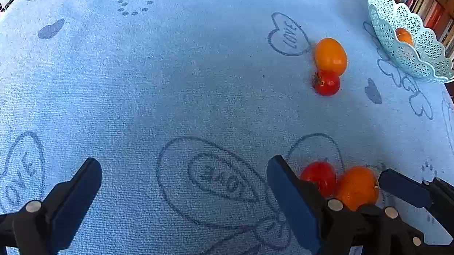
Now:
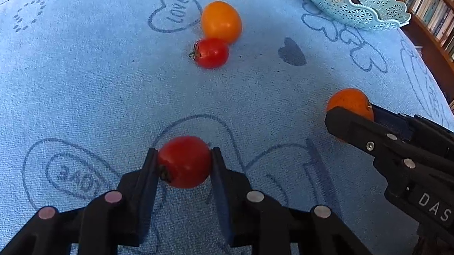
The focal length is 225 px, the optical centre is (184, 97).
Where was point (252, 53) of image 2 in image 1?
[348, 88]
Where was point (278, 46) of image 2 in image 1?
[364, 85]
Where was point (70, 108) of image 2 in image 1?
[211, 110]
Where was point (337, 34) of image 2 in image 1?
[400, 81]
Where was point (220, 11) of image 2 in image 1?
[334, 48]
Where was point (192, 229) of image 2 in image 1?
hidden
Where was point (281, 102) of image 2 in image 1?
[368, 132]
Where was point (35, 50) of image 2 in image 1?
[156, 41]
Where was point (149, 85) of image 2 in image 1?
[281, 102]
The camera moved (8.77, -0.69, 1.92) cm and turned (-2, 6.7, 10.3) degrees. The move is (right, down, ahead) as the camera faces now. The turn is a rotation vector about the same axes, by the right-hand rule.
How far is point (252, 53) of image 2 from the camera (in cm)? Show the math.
In image 1: (348, 88)
Lens distortion: too large to triangulate
Estimated depth ~ 19.5 cm
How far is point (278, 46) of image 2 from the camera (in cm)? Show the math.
In image 1: (364, 85)
Lens distortion: too large to triangulate
Estimated depth ~ 20.3 cm
